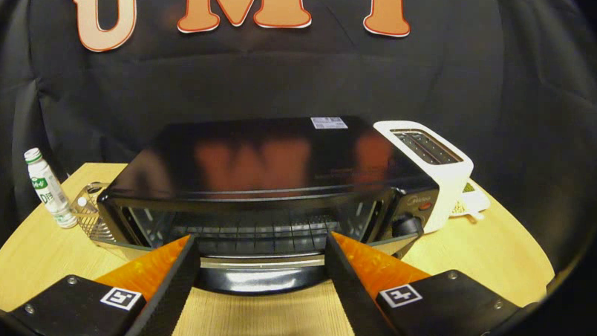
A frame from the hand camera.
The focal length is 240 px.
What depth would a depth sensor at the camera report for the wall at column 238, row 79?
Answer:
22.2 in
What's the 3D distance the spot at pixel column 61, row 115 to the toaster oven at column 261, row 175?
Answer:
36.5 in
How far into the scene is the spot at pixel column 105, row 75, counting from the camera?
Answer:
20.0 in
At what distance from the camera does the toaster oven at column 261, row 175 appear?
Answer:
8.2 in
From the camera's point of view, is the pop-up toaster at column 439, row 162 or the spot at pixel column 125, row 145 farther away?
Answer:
The spot at pixel column 125, row 145
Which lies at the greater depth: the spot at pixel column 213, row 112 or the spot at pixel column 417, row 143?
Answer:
The spot at pixel column 213, row 112
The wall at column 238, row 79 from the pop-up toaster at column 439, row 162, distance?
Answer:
19.7 in
